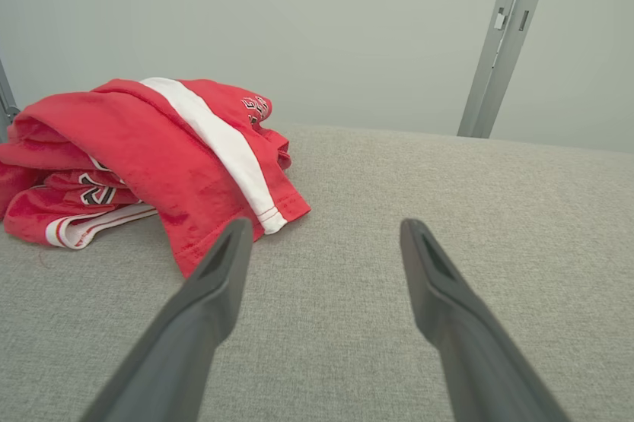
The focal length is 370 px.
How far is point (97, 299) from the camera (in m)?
0.24
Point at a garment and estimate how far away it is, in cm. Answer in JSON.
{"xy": [129, 150], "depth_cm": 24.4}
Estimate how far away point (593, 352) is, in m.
0.23
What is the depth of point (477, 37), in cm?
70.6
